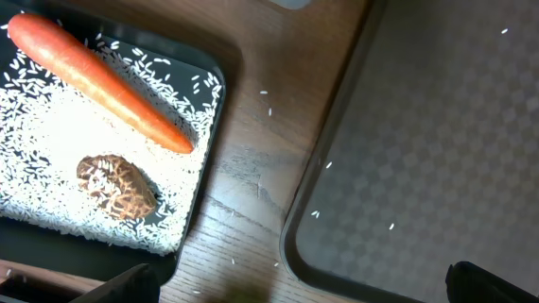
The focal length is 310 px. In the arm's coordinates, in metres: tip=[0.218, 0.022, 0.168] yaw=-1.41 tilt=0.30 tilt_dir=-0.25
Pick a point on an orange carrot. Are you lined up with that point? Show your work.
Orange carrot: at (52, 47)
Where the gripper would land: (278, 171)
Gap right in the picture ~ -0.154 m
Gap up in the picture ~ 0.094 m
Picture right, in the arm's axes = (cos(yaw), sin(yaw)) = (cos(-1.41), sin(-1.41)) = (0.160, -0.987)
Picture up, in the arm's axes = (-sin(yaw), cos(yaw)) = (0.987, 0.160)
Move = gap right * picture right + gap up * picture up = -0.154 * (0.160, -0.987) + 0.094 * (0.987, 0.160) = (0.068, 0.167) m
Goal = tip + move = (0.218, 0.022) + (0.068, 0.167) = (0.286, 0.189) m
Distance to move = sqrt(0.068**2 + 0.167**2) = 0.180 m
Lined up (within 0.02 m)? 0.180 >= 0.02, so no
